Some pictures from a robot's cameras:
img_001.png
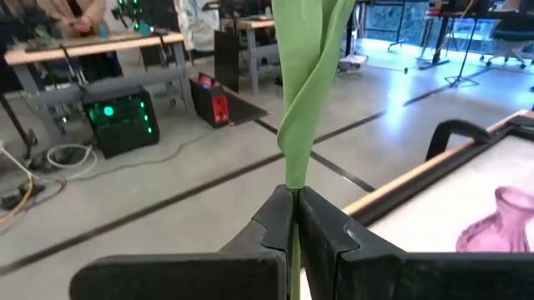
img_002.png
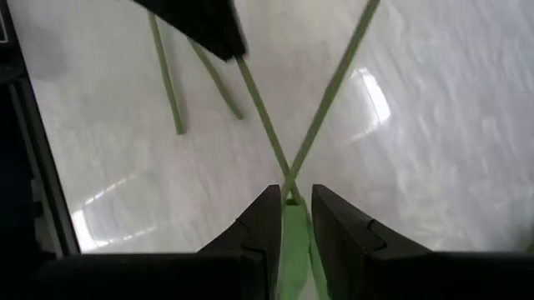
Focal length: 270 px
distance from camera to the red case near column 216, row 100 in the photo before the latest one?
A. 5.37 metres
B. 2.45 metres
B.
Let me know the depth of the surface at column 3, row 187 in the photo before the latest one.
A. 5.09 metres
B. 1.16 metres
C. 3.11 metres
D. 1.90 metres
D.
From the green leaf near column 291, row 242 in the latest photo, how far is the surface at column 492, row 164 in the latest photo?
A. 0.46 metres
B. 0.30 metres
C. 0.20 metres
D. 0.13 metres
D.
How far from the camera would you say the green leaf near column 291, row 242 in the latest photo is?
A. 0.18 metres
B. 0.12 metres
A.
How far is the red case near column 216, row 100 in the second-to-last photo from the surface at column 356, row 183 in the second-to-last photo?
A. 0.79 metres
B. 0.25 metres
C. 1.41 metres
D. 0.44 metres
C.
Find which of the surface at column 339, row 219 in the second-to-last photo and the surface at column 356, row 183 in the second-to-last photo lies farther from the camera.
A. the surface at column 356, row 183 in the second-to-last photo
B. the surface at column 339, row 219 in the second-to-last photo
A.
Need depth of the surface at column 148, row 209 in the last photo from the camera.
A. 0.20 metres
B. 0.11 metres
A.
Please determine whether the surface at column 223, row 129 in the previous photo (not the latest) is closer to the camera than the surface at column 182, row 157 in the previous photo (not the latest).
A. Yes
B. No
B.
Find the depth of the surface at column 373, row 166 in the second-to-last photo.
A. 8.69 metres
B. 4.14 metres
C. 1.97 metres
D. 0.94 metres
C.
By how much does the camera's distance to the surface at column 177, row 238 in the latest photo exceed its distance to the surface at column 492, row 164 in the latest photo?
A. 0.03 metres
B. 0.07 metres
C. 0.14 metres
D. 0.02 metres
A.
